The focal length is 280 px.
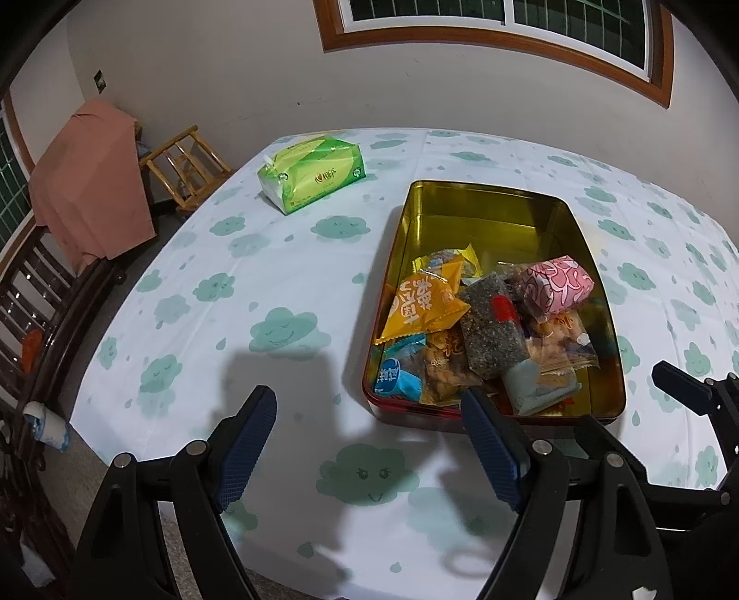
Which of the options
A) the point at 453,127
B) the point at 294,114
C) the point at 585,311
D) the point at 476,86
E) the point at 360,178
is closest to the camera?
the point at 585,311

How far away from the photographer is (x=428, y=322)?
0.18 meters

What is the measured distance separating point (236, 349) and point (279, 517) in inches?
6.02

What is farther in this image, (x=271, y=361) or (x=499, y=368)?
(x=271, y=361)

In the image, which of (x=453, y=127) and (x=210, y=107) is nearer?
(x=453, y=127)

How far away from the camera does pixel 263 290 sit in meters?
0.28

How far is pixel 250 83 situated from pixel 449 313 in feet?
4.97

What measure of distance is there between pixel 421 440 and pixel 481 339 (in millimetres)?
79

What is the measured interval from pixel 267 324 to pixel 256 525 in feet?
0.58

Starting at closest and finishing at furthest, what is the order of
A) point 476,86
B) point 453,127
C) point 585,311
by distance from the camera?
point 585,311 < point 476,86 < point 453,127

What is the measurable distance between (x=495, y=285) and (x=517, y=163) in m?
0.35

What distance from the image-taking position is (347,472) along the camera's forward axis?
0.17 metres

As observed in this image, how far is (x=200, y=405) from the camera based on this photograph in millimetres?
212

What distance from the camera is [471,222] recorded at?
29.3 centimetres

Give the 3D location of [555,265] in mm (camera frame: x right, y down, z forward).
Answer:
(125, -32, 159)

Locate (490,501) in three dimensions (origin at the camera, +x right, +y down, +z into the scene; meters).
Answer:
(0.080, 0.124, 0.144)

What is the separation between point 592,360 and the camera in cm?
14.9

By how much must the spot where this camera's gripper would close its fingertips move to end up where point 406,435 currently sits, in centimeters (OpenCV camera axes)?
(2.6, 4.9, 5.1)

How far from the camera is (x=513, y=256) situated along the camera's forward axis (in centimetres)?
26.0

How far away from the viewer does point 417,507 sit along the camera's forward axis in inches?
5.95

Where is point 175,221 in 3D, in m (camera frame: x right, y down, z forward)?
(-1.495, -0.713, 1.752)

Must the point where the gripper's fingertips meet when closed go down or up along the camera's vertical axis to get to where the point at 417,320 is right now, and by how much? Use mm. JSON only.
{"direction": "up", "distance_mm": 30}

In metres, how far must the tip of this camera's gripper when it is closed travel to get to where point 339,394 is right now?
0.08

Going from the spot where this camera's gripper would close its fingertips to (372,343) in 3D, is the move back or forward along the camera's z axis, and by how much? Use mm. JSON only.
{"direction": "forward", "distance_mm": 42}

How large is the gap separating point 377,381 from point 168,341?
244 millimetres

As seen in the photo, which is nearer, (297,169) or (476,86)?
(297,169)

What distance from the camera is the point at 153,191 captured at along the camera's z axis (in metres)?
1.76
